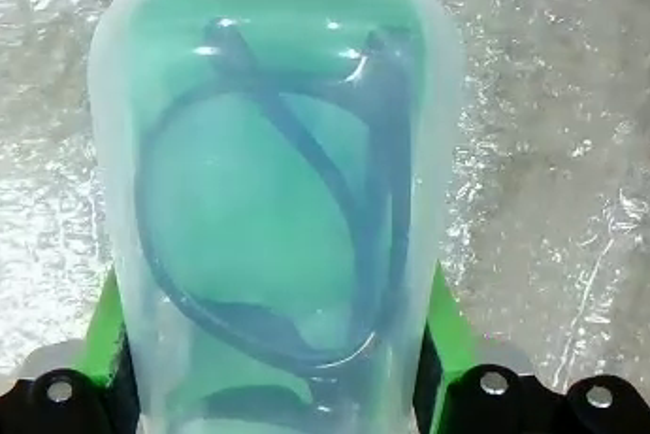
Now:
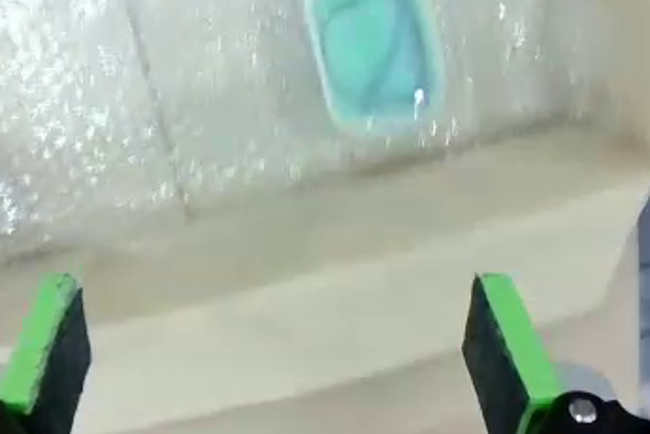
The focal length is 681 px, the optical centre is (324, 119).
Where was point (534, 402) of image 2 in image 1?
on the gripper
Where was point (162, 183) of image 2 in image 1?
out of view
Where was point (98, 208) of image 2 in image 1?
out of view
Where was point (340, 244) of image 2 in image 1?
out of view
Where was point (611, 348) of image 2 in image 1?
out of view
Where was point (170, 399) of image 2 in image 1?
out of view
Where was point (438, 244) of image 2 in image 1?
out of view
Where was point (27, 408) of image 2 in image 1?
on the gripper
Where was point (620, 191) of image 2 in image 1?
out of view
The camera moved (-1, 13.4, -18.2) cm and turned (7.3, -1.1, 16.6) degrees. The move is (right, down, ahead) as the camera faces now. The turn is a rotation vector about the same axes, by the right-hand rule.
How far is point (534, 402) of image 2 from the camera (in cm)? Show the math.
Match in image 1: it moves with the camera, so can't triangulate
Depth by eye ≈ 9.6 cm
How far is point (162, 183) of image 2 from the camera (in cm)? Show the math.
Match in image 1: out of view, so can't triangulate
Depth by eye ≈ 35.1 cm
